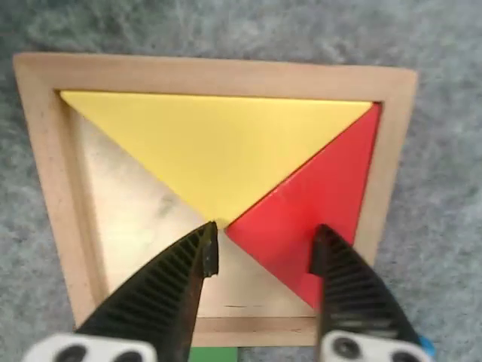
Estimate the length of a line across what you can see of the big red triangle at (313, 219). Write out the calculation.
Physical size ≈ 6.2 cm
Edges: (269, 271), (371, 151)
Apparent size = √((371 - 269)² + (271 - 151)²) = 157 px
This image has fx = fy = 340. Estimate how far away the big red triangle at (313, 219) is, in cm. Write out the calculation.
Distance from the camera = focal length × physical size / apparent size = 340 × 6.2 / 157 = 13.4 cm
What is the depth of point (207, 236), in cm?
11.3
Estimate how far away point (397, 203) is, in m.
0.14
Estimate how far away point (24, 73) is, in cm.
10.2
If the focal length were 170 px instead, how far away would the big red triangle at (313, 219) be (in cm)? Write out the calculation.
Distance from the camera = focal length × physical size / apparent size = 170 × 6.2 / 157 = 6.7 cm
